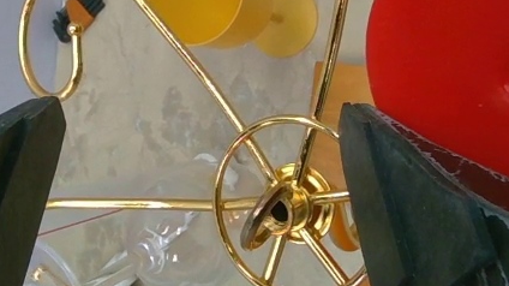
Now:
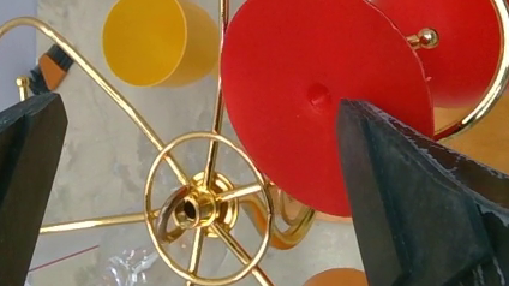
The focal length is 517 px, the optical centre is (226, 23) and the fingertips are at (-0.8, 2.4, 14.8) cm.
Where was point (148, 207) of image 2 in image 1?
[218, 194]
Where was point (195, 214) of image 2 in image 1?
[286, 218]
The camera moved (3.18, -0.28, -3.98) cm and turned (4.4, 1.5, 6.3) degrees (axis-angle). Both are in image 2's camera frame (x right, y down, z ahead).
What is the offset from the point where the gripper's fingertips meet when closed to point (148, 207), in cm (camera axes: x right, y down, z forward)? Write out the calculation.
In image 1: (218, 194)
Lens distortion: small
With the camera's turn undone = (218, 194) rotated by (-4.4, -1.5, -6.3) degrees = (226, 240)
Shift in x = 226 - 148 = 78 px
Pixels from centre = 226 - 226 = 0 px
Depth = (focal length × move right - pixels from centre × move ahead) / shift = (517 × 3.18 - 0 × (-3.98)) / 78 = (1644.06 - 0) / 78 = 1644.06 / 78 = 21.1 cm
Right of the camera = (x - centre x) × depth / focal length = (148 - 226) × 21.1 / 517 = -3.2 cm
Down from the camera = (y - centre y) × depth / focal length = (207 - 23) × 21.1 / 517 = 7.5 cm
From the fingertips = (right, down, depth) - fingertips = (-3.2, 7.5, 21.1) - (-0.8, 2.4, 14.8) = (-2.4, 5.1, 6.3) cm
If I closed now, would that point be between the fingertips? no
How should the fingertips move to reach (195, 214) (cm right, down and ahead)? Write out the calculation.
In image 1: (286, 218)
Lens distortion: small
With the camera's turn undone = (286, 218) rotated by (-4.4, -1.5, -6.3) degrees = (298, 257)
Shift in x = 298 - 195 = 103 px
Pixels from centre = 298 - 226 = 72 px
Depth = (focal length × move right - pixels from centre × move ahead) / shift = (517 × 3.18 - 72 × (-3.98)) / 103 = (1644.06 - (-286.56)) / 103 = 1930.62 / 103 = 18.7 cm
Right of the camera = (x - centre x) × depth / focal length = (195 - 226) × 18.7 / 517 = -1.1 cm
Down from the camera = (y - centre y) × depth / focal length = (214 - 23) × 18.7 / 517 = 6.9 cm
From the fingertips = (right, down, depth) - fingertips = (-1.1, 6.9, 18.7) - (-0.8, 2.4, 14.8) = (-0.3, 4.5, 3.9) cm
If I closed now, would that point be between the fingertips? no
